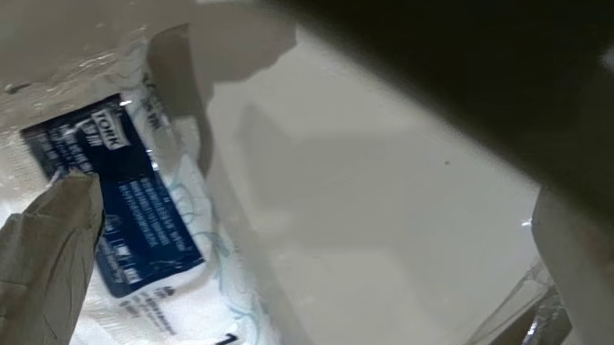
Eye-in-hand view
Say the depth of the tissue pack @ (189, 314). (in millimetres) Leave out the unit.
=> 193
ok so the spot at pixel (117, 126) and the spot at pixel (475, 235), which one is further away from the camera in this shot
=> spot at pixel (475, 235)
depth from camera for the spot at pixel (470, 258)
(in millimetres) Leave out the unit.
=> 265
Work out how far the spot at pixel (247, 227) is from the camera's viewpoint. (in millimetres) Leave out the unit.
=> 239
The spot at pixel (215, 272): less than 370 millimetres from camera? Return a boolean.
=> True
Looking at this photo, what's the depth of the spot at pixel (389, 89)? (in millimetres) Leave out the unit.
=> 218
